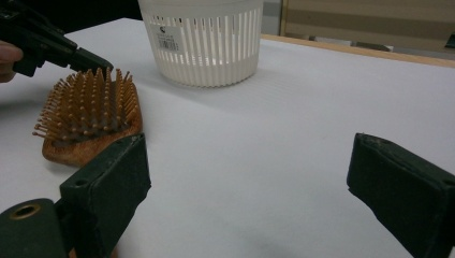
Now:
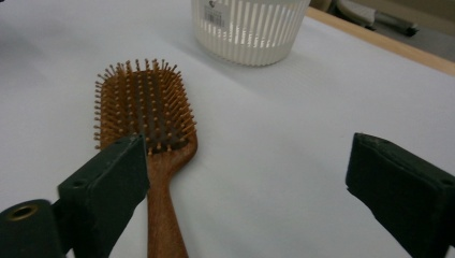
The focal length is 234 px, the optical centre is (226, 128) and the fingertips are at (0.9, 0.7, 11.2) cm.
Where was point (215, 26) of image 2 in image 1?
[170, 51]
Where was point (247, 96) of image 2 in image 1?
[213, 114]
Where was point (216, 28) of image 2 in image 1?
[172, 53]
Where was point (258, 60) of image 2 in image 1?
[222, 79]
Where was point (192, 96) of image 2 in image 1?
[154, 122]
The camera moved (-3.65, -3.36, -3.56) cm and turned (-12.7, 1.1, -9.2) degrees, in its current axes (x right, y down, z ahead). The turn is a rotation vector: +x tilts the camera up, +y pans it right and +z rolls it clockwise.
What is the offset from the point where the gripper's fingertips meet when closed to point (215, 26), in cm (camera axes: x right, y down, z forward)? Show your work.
In image 1: (170, 51)
Lens distortion: small
Corrected for the turn = (170, 51) rotated by (12.7, -1.1, 9.2) degrees = (178, -22)
Parallax in y = -22 - 26 = -48 px
Pixels from centre = -22 - 128 = -150 px
Depth = (focal length · move down - pixels from centre · move ahead) / parallax = (234 · (-3.36) - (-150) · (-3.56)) / (-48) = (-786.24 - 534) / (-48) = -1320.24 / (-48) = 27.5 cm
Right of the camera ≈ -1.4 cm
Down from the camera ≈ -12.1 cm
Offset = (right, down, depth) - fingertips = (-1.4, -12.1, 27.5) - (0.9, 0.7, 11.2) = (-2.3, -12.8, 16.3) cm
Between the fingers? no
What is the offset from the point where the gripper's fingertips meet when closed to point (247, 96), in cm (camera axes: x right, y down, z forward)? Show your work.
In image 1: (213, 114)
Lens distortion: small
Corrected for the turn = (213, 114) rotated by (12.7, -1.1, 9.2) degrees = (215, 58)
Parallax in y = 58 - 96 = -38 px
Pixels from centre = 58 - 128 = -70 px
Depth = (focal length · move down - pixels from centre · move ahead) / parallax = (234 · (-3.36) - (-70) · (-3.56)) / (-38) = (-786.24 - 249.2) / (-38) = -1035.44 / (-38) = 27.2 cm
Right of the camera = (x - centre x) · depth / focal length = (247 - 226) · 27.2 / 234 = 2.4 cm
Down from the camera = (y - centre y) · depth / focal length = (96 - 128) · 27.2 / 234 = -3.7 cm
Offset = (right, down, depth) - fingertips = (2.4, -3.7, 27.2) - (0.9, 0.7, 11.2) = (1.5, -4.4, 16.0) cm
Between the fingers? no
